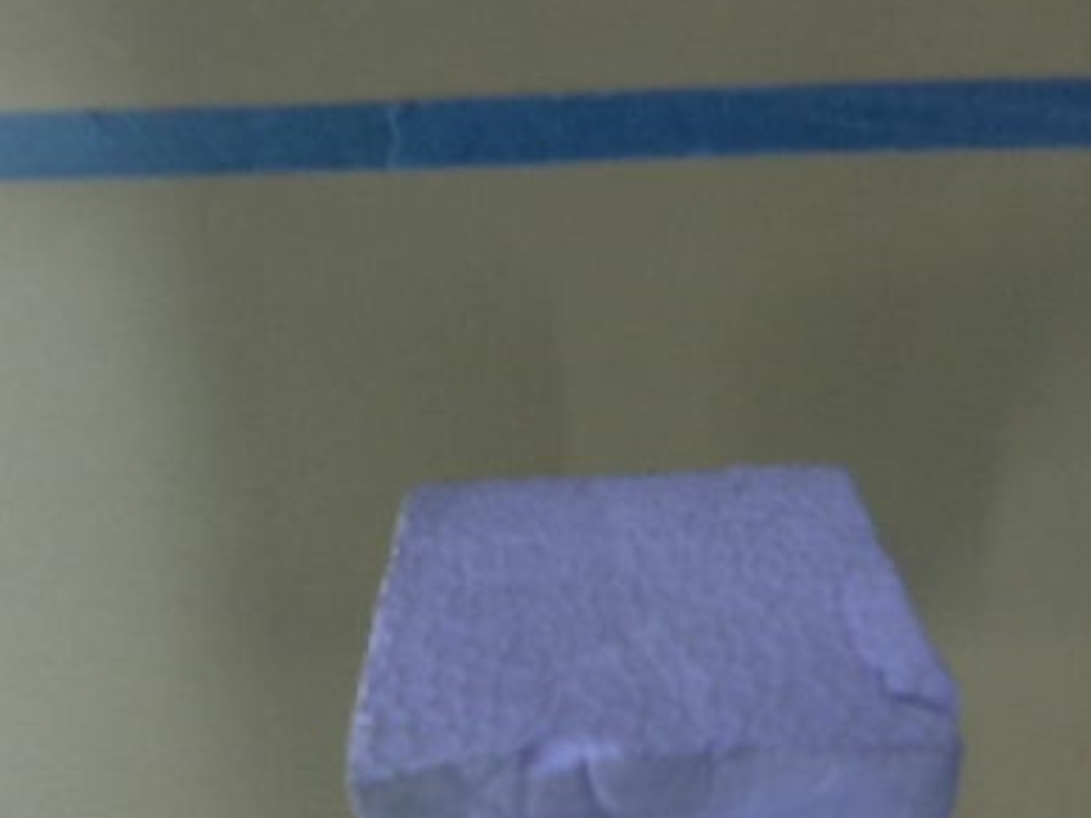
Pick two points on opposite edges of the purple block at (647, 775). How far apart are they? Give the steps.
Physical size ~ 5.9 cm
Edge pixels: (350, 775), (954, 775)
Size in pixels = 954 - 350 = 604 px
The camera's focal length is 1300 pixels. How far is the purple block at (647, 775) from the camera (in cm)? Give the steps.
Distance from the camera = focal length * physical size / size in pixels = 1300 * 5.9 / 604 = 12.7 cm
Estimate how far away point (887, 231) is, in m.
0.210
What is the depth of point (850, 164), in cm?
20.6
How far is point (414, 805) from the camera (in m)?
0.127
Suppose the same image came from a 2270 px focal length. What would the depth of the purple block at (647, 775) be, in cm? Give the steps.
Distance from the camera = focal length * physical size / size in pixels = 2270 * 5.9 / 604 = 22.2 cm
